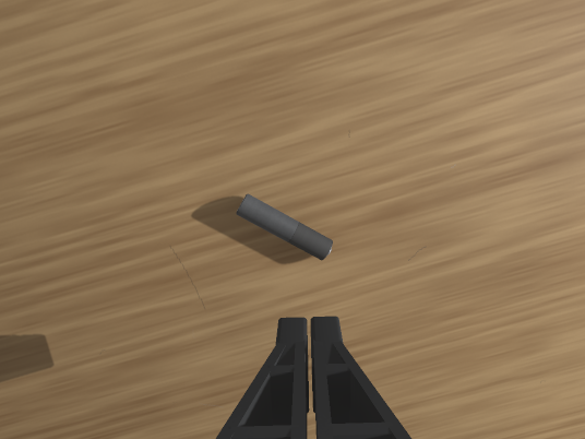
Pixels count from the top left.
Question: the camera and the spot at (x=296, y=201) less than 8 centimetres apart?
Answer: nope

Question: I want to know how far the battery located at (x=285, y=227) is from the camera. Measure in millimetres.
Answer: Somewhere near 165 millimetres.

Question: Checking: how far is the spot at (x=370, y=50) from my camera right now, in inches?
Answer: 6.2 inches from the camera.

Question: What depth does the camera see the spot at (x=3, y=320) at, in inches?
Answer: It's 7.4 inches away.

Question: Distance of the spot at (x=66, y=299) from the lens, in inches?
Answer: Roughly 7.3 inches from the viewpoint.

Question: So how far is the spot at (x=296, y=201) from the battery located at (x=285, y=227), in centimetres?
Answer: Just about 1.5 centimetres.

